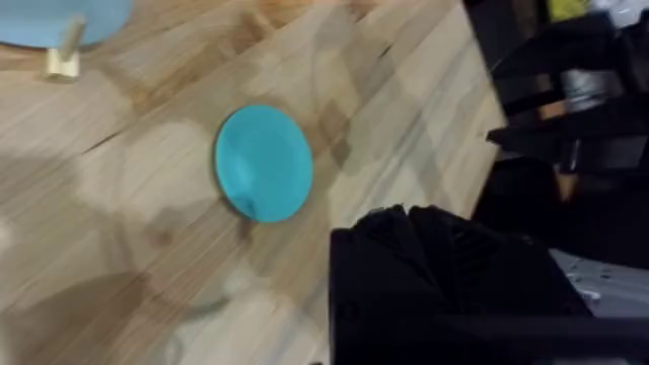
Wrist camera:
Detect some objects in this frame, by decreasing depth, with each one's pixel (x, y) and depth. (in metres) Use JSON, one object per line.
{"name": "light blue plate", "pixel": [264, 163], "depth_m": 0.362}
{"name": "wooden clothespin", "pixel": [62, 62], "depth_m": 0.246}

